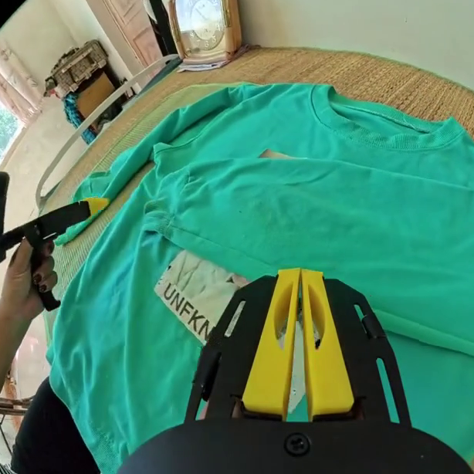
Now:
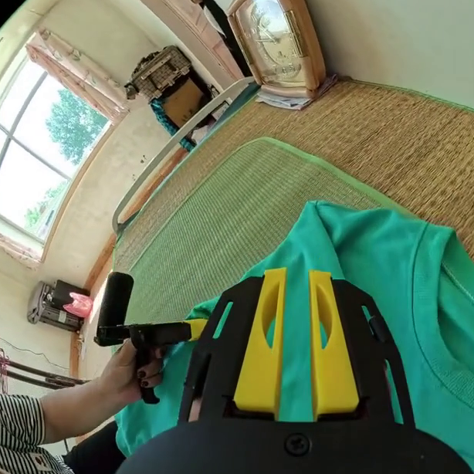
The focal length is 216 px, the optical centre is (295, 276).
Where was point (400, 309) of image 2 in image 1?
[309, 118]
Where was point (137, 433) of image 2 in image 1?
[72, 349]
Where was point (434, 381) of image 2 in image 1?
[345, 139]
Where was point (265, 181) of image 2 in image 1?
hidden
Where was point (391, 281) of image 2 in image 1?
[299, 110]
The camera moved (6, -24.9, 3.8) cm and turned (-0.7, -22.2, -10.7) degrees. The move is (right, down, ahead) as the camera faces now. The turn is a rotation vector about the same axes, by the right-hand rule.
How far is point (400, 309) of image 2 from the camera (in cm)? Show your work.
Same point in image 1: (309, 118)
Lens distortion: too large to triangulate
Estimated depth: about 19.2 cm
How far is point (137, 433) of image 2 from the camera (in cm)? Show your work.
Same point in image 1: (72, 349)
Lens distortion: too large to triangulate
Estimated depth: about 27.8 cm
